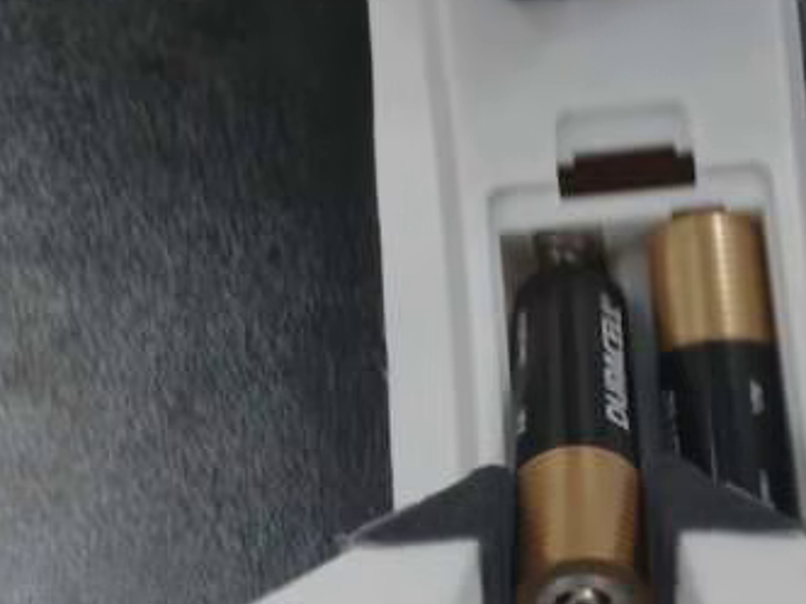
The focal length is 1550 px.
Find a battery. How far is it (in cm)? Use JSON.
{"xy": [719, 372], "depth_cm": 17.1}
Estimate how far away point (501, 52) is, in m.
0.180
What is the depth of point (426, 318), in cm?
19.5
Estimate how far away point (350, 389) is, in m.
0.197
